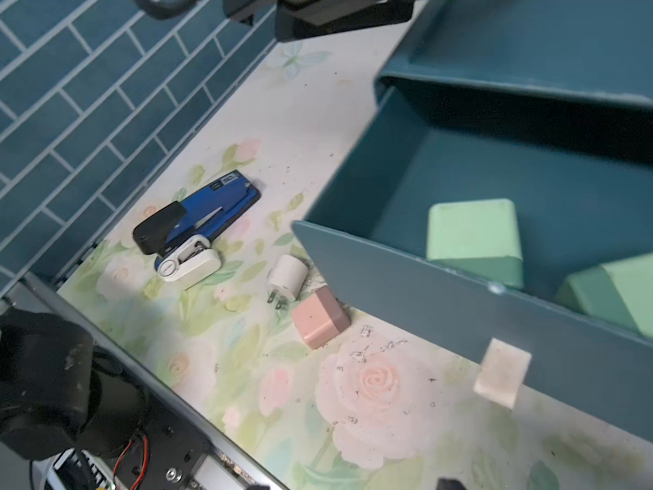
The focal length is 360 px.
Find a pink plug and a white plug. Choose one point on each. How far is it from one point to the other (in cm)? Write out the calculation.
Pink plug: at (318, 318), depth ≈ 34.8 cm
White plug: at (287, 277), depth ≈ 37.6 cm
Difference in the image plane ≈ 5.0 cm
Depth difference = 37.6 - 34.8 = 2.8 cm
Total distance = sqrt(difference in the image plane^2 + depth difference^2) = sqrt(5.0^2 + 2.8^2) = 5.7 cm
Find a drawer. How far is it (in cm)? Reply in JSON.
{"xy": [634, 418], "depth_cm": 12.7}
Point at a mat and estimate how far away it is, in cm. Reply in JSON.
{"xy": [381, 390], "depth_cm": 32.8}
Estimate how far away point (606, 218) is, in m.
0.169
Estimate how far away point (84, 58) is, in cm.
49.5
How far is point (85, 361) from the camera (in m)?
0.283
